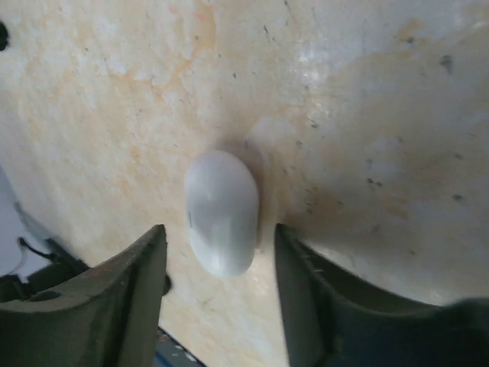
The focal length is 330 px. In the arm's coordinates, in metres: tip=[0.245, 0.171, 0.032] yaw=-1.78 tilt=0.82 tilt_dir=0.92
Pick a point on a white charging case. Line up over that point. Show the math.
White charging case: pixel (221, 210)
Spot straight below the gripper: (221, 231)
Offset right in the image ≈ 0.005 m
Offset up in the image ≈ 0.016 m
Image right, in the arm's axes = (cos(yaw), sin(yaw)) = (cos(-1.78), sin(-1.78)) = (-0.208, -0.978)
Image up, in the arm's axes = (-sin(yaw), cos(yaw)) = (0.978, -0.208)
Move = offset right × image right + offset up × image up = 0.005 × (-0.208, -0.978) + 0.016 × (0.978, -0.208) = (0.015, -0.008) m
Goal = tip + move = (0.245, 0.171) + (0.015, -0.008) = (0.260, 0.163) m
Distance to move = √(0.015² + (-0.008)²) = 0.017 m
Lined up before moving (within 0.02 m)? 0.017 < 0.02, so yes
